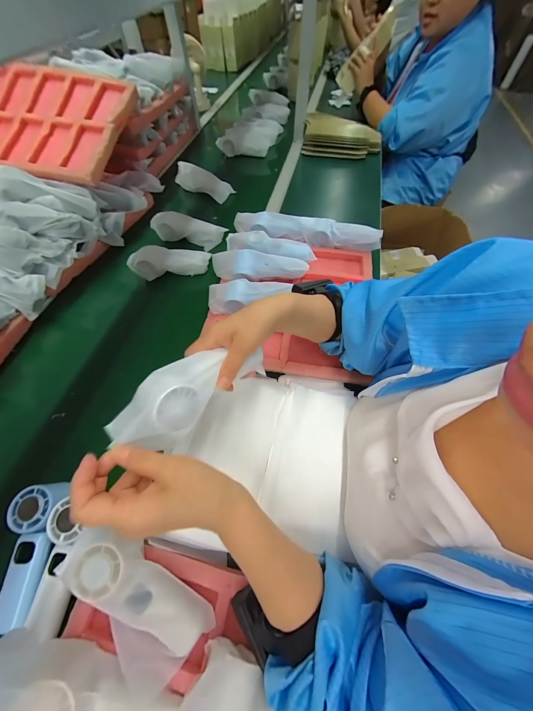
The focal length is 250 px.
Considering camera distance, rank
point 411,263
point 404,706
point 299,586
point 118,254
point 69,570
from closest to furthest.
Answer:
1. point 404,706
2. point 299,586
3. point 69,570
4. point 118,254
5. point 411,263

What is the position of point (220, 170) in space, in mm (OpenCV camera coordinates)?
(-180, -722, 981)

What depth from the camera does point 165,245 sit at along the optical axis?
69.9 centimetres

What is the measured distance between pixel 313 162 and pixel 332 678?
1.229 metres

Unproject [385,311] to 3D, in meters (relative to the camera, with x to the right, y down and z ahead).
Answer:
(0.145, -0.053, 0.304)

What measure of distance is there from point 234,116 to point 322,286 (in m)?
1.879

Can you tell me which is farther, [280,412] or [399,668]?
[280,412]

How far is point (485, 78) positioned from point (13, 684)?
1.771 m

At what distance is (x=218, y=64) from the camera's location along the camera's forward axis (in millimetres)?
1410

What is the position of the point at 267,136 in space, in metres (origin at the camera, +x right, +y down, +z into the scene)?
(0.004, -0.831, 0.951)

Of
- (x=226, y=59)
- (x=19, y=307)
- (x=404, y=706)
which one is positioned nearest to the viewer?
(x=404, y=706)

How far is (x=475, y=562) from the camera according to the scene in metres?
0.160

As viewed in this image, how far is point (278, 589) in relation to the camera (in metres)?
0.233

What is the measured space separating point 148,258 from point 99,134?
343 mm

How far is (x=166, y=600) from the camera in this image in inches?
11.05

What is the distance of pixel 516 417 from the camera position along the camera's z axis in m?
0.174

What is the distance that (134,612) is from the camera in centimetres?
26.8

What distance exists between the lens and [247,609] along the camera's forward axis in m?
0.258

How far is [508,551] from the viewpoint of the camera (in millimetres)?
155

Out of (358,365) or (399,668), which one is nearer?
(399,668)

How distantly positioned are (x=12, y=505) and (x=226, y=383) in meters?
0.335

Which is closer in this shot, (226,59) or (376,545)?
(376,545)

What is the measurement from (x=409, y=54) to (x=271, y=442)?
1.686 meters
